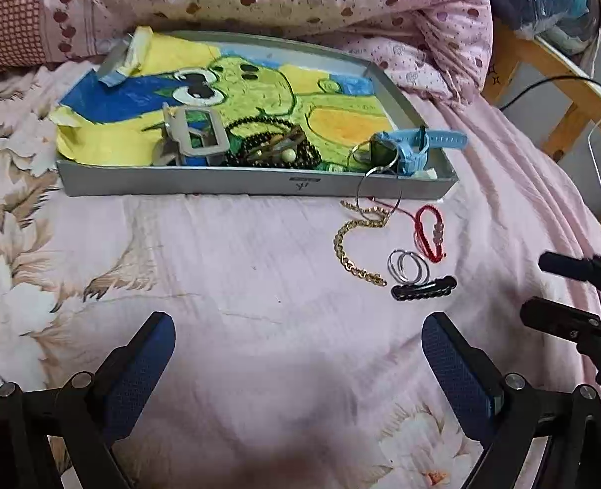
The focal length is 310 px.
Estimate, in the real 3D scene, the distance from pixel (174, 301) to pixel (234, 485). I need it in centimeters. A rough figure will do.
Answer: 10 centimeters.
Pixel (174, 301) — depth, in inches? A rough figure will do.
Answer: 6 inches.
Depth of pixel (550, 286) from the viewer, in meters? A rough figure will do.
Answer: 0.25 meters.
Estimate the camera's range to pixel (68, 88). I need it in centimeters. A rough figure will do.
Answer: 23 centimeters.
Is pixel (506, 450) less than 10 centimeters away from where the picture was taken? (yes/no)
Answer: Yes.
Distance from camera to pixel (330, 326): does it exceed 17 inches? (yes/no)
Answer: No.
